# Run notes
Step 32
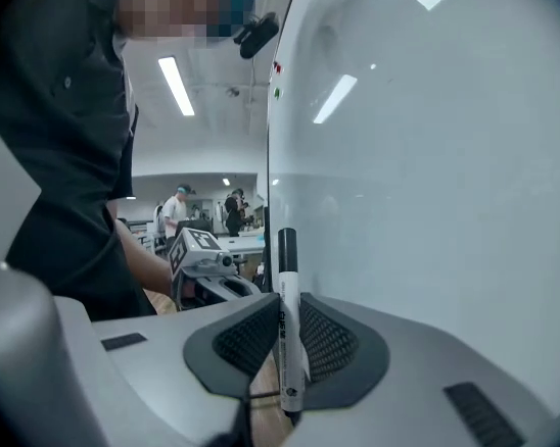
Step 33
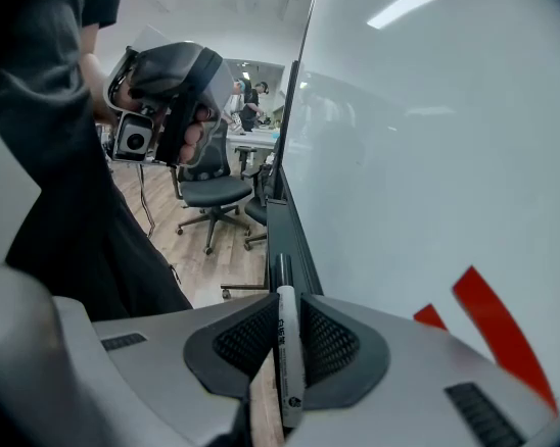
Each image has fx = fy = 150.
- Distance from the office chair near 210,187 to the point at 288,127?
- 92.1 centimeters
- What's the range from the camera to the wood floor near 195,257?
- 115.2 centimeters
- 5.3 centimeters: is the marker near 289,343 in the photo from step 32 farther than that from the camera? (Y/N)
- Y
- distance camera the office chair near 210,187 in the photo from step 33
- 112.7 centimeters
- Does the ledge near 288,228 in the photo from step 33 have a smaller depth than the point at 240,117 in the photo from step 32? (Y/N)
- Y
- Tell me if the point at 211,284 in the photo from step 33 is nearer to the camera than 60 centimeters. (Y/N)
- N
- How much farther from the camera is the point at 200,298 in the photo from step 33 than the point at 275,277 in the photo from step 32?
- 39.6 centimeters
